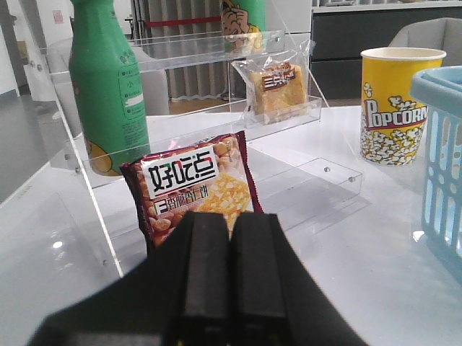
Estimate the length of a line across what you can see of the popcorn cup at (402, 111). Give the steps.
Physical size ≈ 19.5 cm
Edge pixels: (402, 164), (403, 48)
Size in pixels = sqrt((403 - 402)^2 + (164 - 48)^2) = 116 px
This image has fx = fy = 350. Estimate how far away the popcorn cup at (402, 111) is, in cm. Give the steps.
Distance from the camera = focal length * physical size / size in pixels = 350 * 19.5 / 116 = 58.8 cm
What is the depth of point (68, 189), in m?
0.57
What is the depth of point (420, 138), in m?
0.58
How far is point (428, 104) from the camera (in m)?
0.32
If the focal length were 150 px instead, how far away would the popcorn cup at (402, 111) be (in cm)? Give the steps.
Distance from the camera = focal length * physical size / size in pixels = 150 * 19.5 / 116 = 25.2 cm
